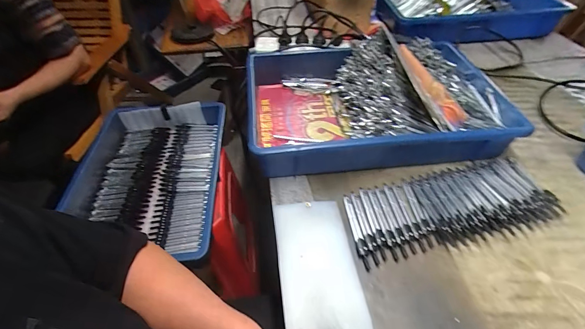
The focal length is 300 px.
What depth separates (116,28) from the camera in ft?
3.523

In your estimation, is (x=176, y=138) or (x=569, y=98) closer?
(x=569, y=98)

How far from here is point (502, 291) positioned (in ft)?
1.167

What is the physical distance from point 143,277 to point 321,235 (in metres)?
0.213

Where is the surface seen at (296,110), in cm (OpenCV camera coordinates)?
(0.7, -10.7, 58.4)

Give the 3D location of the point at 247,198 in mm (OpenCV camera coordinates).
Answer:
(-132, 98, 864)

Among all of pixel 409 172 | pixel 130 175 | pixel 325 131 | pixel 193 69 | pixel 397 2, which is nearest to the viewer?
pixel 409 172

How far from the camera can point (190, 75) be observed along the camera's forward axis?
1.670m

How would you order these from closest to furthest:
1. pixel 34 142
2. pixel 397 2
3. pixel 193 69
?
pixel 397 2
pixel 34 142
pixel 193 69

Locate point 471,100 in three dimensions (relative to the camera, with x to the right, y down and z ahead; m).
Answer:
(0.291, -0.105, 0.485)

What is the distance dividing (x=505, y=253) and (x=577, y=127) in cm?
35.0

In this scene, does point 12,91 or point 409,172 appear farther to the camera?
point 12,91

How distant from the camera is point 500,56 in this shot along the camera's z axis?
2.265 ft

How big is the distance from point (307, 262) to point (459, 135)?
0.283 metres

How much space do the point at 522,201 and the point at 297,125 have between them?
36.5 centimetres

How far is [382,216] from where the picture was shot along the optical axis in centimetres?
41.7

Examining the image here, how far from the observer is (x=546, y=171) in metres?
0.475

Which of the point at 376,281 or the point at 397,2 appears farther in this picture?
the point at 397,2

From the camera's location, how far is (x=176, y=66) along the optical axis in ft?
5.527

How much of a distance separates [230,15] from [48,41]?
1.724ft

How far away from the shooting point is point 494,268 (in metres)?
0.374

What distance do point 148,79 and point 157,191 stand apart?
912 mm

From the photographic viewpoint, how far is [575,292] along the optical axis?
0.354 meters
